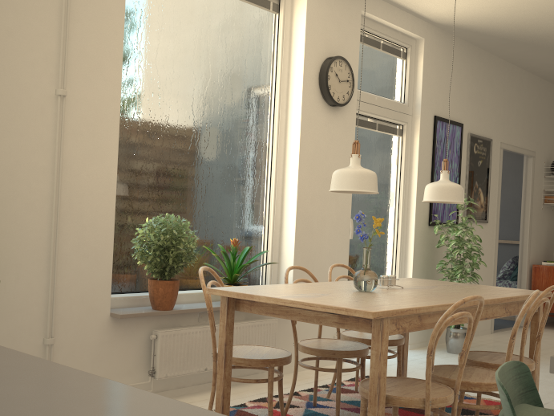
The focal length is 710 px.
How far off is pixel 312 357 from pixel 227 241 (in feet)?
3.69

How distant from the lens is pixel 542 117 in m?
8.44

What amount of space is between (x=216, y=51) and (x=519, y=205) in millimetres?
6339

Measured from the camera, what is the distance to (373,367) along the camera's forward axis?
2700 mm

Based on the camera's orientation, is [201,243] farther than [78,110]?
Yes

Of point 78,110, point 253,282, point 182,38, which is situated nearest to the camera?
point 78,110

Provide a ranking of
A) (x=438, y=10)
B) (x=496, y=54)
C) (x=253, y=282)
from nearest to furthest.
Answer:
(x=253, y=282) < (x=438, y=10) < (x=496, y=54)

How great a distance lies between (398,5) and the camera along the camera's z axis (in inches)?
232

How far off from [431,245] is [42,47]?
13.5 ft

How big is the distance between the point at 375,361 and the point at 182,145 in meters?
2.23

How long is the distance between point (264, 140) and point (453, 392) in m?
2.61

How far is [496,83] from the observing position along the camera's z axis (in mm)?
7464

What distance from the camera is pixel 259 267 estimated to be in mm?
5024

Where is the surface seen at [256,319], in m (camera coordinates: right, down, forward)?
(-0.14, 0.74, 4.69)

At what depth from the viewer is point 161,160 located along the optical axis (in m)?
4.33

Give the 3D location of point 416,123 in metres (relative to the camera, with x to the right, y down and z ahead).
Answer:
(1.24, -0.75, 6.33)

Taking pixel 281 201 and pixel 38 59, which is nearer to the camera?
pixel 38 59

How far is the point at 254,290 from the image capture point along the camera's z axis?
10.5ft

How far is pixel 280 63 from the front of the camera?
16.7 feet

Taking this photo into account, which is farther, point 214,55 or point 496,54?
point 496,54

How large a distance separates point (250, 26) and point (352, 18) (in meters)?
0.99

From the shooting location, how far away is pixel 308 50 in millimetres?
5098

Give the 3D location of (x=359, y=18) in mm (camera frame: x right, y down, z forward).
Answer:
(640, -1470, 5562)
